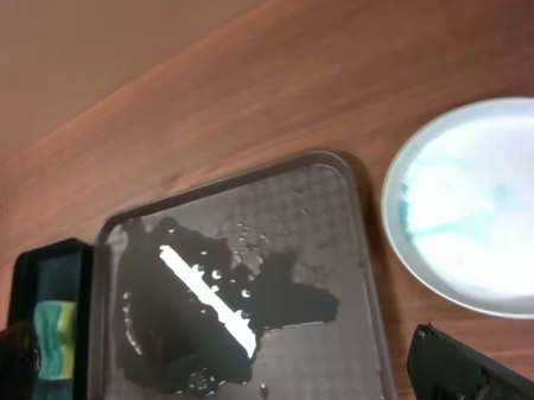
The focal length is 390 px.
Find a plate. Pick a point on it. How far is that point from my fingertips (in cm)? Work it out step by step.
Where the fingertips would meet: pixel (223, 341), depth ≈ 9.5 cm
Plate: pixel (495, 195), depth ≈ 33.7 cm
Ahead = object depth - fingertip depth = 33.7 - 9.5 = 24.2 cm
Right of the fingertips ≈ 23.9 cm
Down from the fingertips ≈ -3.9 cm
Distance = sqrt(ahead^2 + right^2 + down^2) = sqrt(24.2^2 + 23.9^2 + (-3.9)^2) = 34.2 cm
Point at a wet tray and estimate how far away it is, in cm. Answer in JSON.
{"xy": [236, 324], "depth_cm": 44.4}
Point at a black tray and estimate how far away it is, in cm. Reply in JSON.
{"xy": [320, 368], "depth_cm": 38.2}
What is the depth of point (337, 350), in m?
0.378
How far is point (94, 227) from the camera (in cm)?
63.7
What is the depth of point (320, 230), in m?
0.420
